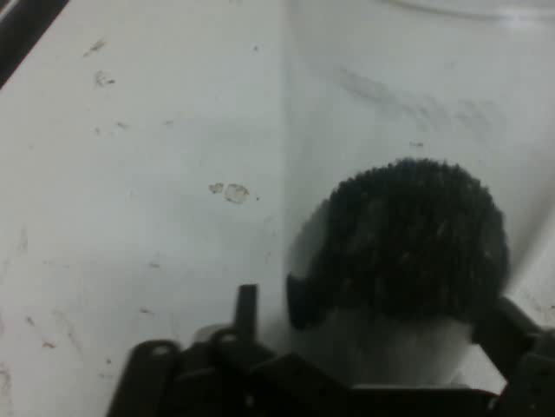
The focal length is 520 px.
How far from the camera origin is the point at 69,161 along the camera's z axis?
11.20 inches

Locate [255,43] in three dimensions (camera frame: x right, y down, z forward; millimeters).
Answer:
(-15, -111, 355)

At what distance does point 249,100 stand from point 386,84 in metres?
0.091

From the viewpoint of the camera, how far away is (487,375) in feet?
0.684

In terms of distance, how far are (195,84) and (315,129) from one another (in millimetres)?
80

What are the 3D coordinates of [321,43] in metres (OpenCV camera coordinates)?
(0.029, -0.112, 0.358)

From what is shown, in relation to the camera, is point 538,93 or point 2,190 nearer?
point 2,190

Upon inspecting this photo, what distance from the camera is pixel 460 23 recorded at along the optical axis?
14.59 inches

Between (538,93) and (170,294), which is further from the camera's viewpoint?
(538,93)

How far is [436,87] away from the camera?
0.340 meters

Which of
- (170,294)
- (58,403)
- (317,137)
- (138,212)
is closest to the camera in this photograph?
(58,403)

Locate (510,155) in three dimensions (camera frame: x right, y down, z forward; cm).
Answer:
(13.9, -3.2, 31.7)

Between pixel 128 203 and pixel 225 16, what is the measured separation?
0.176 m

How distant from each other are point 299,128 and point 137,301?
14.1 centimetres

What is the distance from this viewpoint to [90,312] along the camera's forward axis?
0.744ft

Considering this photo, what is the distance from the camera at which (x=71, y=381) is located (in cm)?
20.7

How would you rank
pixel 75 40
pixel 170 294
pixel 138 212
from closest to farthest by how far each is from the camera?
pixel 170 294 < pixel 138 212 < pixel 75 40

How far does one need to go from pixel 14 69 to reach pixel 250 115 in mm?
158

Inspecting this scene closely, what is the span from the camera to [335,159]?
302mm

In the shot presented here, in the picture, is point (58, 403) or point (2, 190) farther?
point (2, 190)

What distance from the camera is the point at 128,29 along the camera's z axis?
362mm

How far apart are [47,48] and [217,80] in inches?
4.66

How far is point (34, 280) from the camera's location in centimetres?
23.7
